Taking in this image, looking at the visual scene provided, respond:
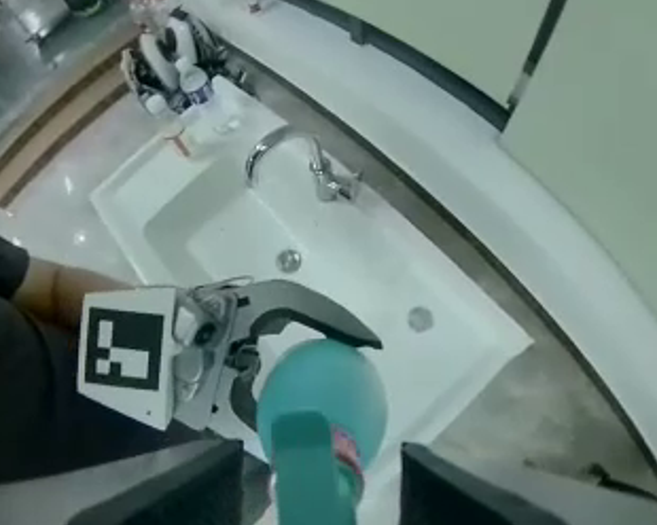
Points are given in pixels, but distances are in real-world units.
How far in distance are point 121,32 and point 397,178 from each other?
2.660 m

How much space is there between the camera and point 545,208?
3.781 ft

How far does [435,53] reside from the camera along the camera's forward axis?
45.46 inches

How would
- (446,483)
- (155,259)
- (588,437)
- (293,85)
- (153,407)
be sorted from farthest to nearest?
1. (293,85)
2. (588,437)
3. (155,259)
4. (153,407)
5. (446,483)

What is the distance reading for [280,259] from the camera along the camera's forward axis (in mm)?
831

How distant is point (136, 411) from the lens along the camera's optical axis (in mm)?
177

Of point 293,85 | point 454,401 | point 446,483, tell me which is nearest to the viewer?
point 446,483

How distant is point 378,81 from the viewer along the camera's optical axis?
1445 mm

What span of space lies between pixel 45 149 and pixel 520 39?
2989mm

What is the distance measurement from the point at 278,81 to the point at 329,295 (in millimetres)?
1745

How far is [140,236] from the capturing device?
75.8 centimetres

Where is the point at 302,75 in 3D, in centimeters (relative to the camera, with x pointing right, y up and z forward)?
(-14.0, 106.1, 167.6)

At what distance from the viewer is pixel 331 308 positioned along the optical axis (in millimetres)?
223

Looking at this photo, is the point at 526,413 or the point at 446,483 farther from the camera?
the point at 526,413

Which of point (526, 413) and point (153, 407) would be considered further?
point (526, 413)

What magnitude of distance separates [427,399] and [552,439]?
3.784 ft

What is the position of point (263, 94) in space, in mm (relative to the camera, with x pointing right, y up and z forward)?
(-412, 1111, 1958)

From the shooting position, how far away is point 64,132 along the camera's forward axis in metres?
1.956

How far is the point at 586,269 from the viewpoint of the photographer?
3.492 feet

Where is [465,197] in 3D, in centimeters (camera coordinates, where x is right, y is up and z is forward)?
(59.1, 28.4, 132.7)

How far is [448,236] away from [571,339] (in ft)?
2.442

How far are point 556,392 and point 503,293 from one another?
53.0 centimetres

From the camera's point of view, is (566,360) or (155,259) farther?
(566,360)
